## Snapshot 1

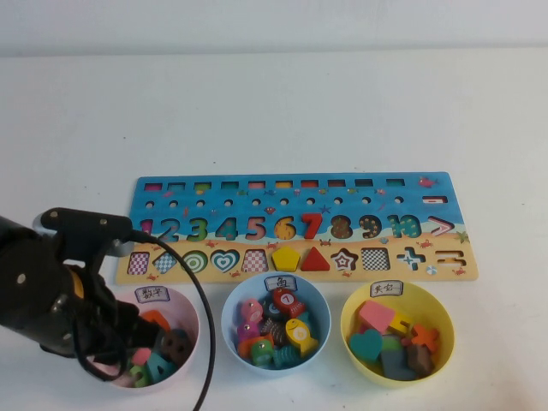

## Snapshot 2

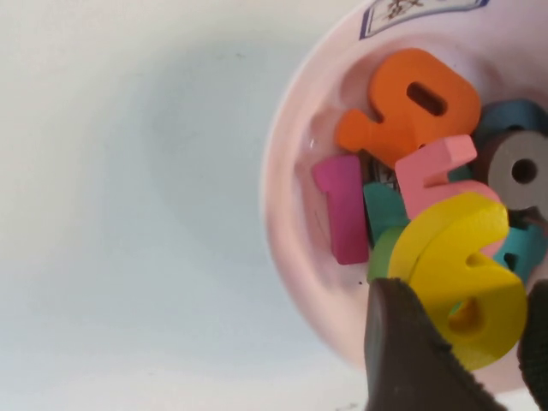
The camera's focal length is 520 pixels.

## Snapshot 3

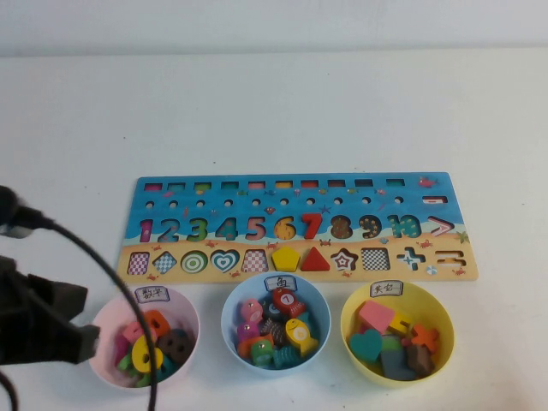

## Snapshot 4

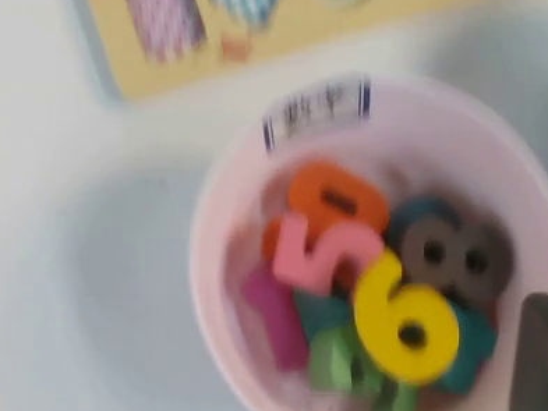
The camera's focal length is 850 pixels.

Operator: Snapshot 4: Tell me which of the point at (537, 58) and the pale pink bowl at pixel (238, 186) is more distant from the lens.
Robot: The farther one is the point at (537, 58).
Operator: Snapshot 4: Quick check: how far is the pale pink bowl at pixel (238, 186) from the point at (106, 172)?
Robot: I get 65 millimeters.
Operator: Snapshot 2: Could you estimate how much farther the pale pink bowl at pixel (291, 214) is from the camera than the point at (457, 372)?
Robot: 101 millimeters behind.
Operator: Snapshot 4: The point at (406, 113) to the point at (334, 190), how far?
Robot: That's roughly 40 millimeters.
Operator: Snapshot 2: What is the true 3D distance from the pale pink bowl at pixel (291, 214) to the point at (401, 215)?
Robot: They're about 36 millimeters apart.
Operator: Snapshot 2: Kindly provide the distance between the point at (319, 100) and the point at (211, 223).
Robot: Approximately 59 millimeters.
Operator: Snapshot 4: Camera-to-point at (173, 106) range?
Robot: Roughly 326 millimeters.
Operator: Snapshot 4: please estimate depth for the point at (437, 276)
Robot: Close to 288 millimeters.
